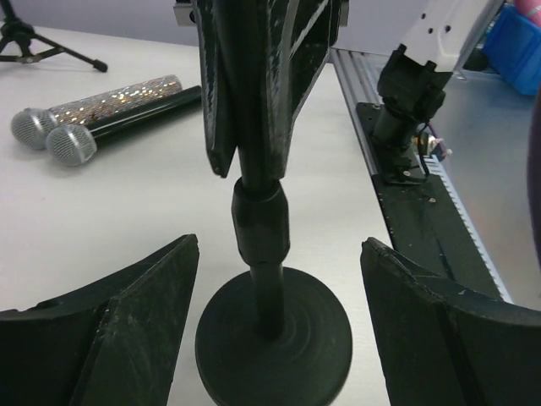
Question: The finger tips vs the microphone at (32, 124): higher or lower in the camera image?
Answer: lower

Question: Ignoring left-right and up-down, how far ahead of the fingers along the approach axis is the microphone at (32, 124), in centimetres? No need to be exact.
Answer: 24

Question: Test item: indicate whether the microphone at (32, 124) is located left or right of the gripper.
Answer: left

